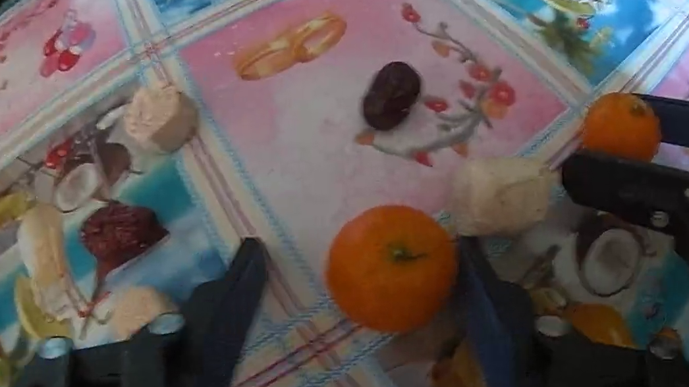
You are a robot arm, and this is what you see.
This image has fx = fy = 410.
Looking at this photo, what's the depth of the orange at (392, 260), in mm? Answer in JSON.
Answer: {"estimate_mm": 93}
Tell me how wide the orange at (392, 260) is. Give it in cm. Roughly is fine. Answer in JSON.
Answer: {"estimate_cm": 3}
